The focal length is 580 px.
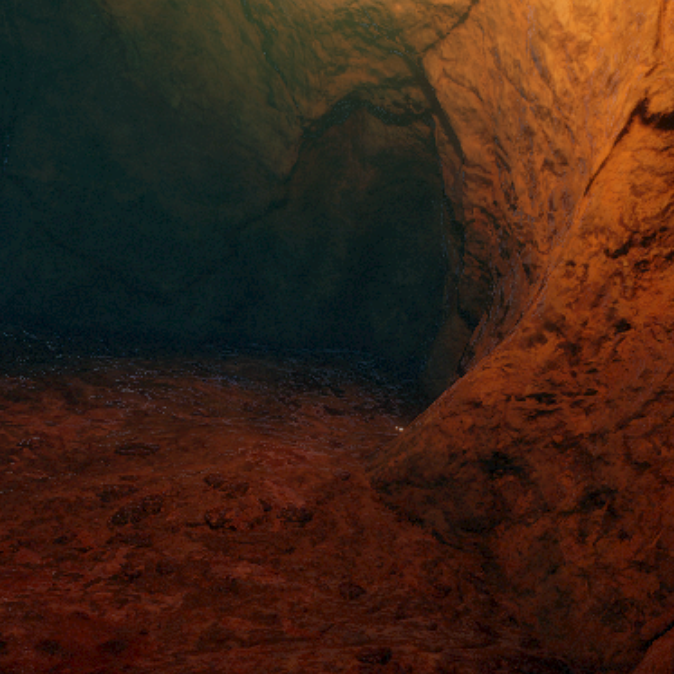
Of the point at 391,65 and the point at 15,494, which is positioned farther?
the point at 391,65

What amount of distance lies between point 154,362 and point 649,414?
4.91 meters

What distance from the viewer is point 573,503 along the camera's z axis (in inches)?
105

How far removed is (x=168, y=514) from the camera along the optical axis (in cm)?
302

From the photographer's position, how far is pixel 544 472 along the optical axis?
302cm

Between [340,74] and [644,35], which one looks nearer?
[644,35]

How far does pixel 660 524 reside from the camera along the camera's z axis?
2.15 metres

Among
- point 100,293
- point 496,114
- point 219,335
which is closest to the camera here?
point 496,114

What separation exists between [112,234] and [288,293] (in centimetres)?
256

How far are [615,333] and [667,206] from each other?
68 cm

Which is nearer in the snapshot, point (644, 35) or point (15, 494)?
point (15, 494)

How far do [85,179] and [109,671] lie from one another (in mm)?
7647

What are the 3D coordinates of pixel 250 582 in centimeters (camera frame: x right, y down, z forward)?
(-39, 111, 259)

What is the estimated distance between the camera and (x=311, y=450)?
4.12 m

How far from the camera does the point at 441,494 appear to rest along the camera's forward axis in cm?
335

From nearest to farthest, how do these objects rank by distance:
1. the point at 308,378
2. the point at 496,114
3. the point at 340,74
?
the point at 496,114, the point at 308,378, the point at 340,74

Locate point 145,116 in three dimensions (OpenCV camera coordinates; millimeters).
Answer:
(-2571, -2968, 8099)

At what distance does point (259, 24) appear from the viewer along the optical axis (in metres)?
7.17

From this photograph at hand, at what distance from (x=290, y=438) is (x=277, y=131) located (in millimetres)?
4990

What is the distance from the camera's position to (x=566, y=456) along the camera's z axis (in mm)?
2961

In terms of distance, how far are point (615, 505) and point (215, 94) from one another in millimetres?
7429

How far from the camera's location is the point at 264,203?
8.50 m

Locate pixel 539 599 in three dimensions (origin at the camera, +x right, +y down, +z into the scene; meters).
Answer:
(0.91, 1.18, 2.51)
